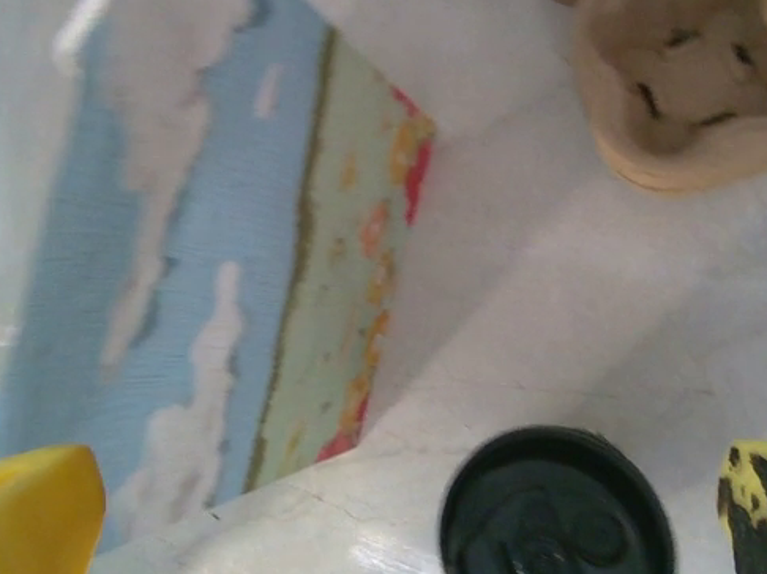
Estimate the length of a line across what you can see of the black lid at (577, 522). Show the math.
Actual size ≈ 8.2 cm
Edges: (441, 522), (666, 522)
Size in pixels = 666 - 441 = 225 px
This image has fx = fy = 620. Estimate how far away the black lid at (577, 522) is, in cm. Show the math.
Distance = focal length · actual size / size in pixels = 620 · 8.2 / 225 = 22.6 cm
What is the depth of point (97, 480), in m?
0.094
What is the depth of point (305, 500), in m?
0.393
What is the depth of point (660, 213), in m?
0.339
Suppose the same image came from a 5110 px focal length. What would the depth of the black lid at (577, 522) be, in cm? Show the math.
Distance = focal length · actual size / size in pixels = 5110 · 8.2 / 225 = 186.2 cm
